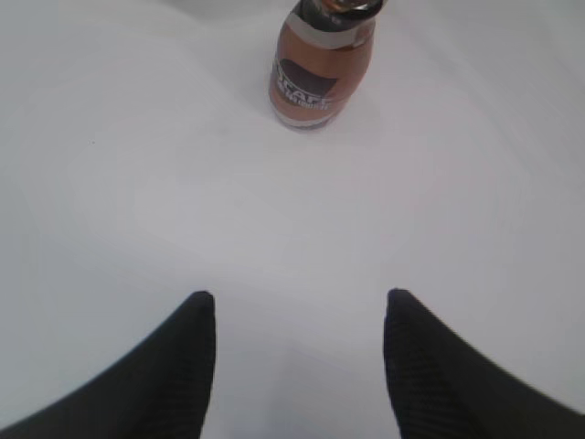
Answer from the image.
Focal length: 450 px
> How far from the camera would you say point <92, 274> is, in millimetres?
282 mm or so.
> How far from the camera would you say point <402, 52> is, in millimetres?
341 mm or so.
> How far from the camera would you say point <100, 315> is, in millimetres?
279 mm or so.
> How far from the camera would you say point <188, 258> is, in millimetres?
293 mm or so.
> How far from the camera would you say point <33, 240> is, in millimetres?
281 mm or so.
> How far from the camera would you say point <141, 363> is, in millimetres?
83 mm or so.
